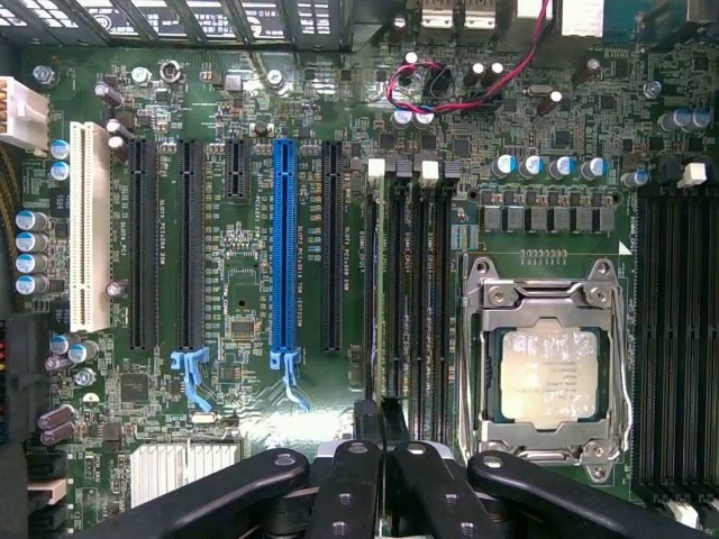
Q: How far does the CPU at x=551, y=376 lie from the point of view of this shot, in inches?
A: Roughly 7.6 inches from the viewpoint.
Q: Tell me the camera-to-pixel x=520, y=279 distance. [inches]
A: Roughly 7.8 inches from the viewpoint.
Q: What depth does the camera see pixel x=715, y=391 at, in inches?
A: The depth is 8.0 inches.
